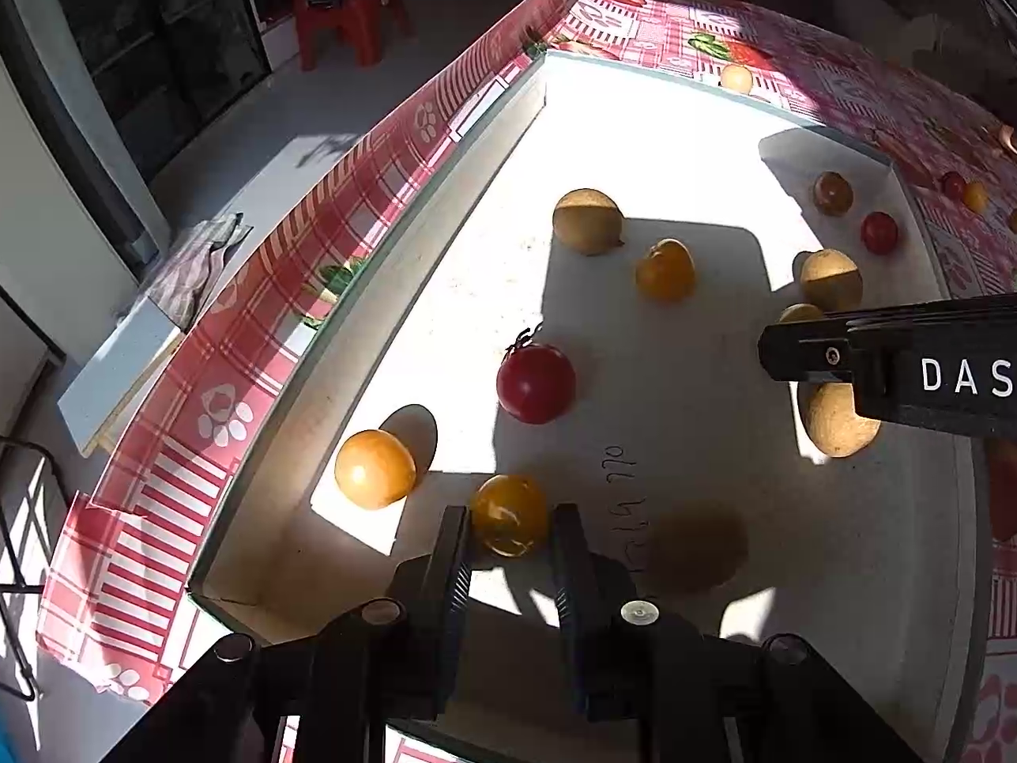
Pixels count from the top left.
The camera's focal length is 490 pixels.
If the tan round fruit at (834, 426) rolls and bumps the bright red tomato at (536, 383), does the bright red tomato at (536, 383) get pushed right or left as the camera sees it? left
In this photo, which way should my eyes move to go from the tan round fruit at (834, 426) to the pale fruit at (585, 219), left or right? left
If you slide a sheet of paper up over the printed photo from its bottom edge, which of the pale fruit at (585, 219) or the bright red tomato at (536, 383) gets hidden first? the bright red tomato
